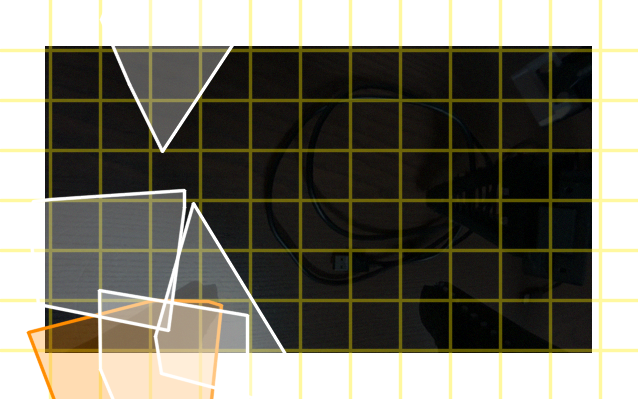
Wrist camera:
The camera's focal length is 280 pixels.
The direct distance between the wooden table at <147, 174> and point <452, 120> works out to 26 centimeters.
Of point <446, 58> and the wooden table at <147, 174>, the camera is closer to the wooden table at <147, 174>.
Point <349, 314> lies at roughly 25 centimeters from the camera.
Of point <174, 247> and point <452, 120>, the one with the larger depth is point <452, 120>.
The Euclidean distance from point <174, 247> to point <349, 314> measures 15 centimeters.
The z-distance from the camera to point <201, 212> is 18 centimeters.
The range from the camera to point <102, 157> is 15 centimeters.
